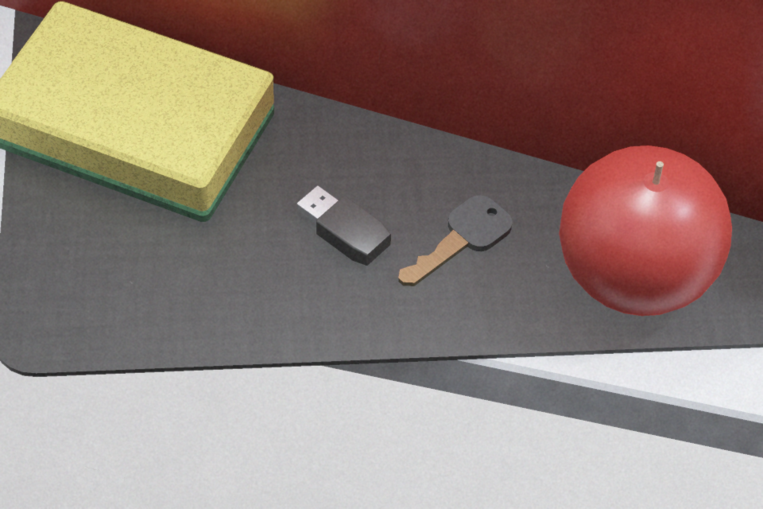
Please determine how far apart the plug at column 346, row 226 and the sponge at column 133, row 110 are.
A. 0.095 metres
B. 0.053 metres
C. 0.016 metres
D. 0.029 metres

A. 0.095 metres

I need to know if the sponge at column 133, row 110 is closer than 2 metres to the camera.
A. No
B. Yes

B. Yes

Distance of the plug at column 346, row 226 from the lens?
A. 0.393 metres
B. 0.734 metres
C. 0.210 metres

B. 0.734 metres

